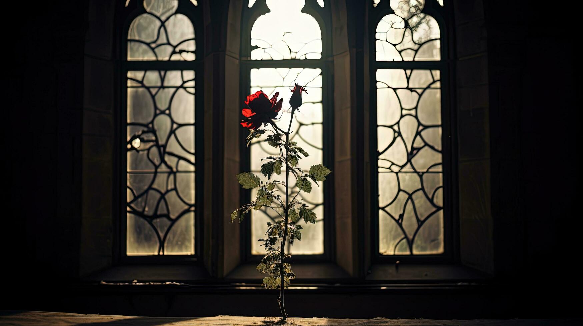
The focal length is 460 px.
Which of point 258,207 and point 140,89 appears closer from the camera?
point 258,207

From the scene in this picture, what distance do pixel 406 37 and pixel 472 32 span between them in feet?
1.40

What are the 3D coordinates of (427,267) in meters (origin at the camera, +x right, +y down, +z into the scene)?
(0.86, 0.67, 2.92)

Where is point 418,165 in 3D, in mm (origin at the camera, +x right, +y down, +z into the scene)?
(849, 17, 3070)

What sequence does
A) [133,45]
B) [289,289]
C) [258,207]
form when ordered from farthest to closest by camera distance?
[133,45]
[289,289]
[258,207]

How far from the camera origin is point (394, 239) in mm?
3053

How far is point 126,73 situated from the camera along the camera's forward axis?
3.12 metres

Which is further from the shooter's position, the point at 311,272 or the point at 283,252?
the point at 311,272

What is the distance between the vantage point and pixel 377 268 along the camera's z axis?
2920mm

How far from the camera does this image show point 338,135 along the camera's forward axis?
9.73 ft

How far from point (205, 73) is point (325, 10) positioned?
3.02ft

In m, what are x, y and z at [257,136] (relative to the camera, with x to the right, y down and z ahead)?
(-0.14, -0.11, 1.89)

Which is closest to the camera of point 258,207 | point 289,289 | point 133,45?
point 258,207

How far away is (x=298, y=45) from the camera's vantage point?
3115 mm

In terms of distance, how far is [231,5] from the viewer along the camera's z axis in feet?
9.74

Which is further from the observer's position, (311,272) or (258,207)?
(311,272)

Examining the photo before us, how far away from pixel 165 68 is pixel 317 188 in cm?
132

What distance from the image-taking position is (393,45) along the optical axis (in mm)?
3135

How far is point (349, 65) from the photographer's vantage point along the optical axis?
112 inches

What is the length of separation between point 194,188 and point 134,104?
71 centimetres

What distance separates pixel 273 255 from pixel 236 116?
1.29 m

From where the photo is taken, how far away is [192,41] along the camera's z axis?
3.15 metres

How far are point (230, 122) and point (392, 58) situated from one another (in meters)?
1.19
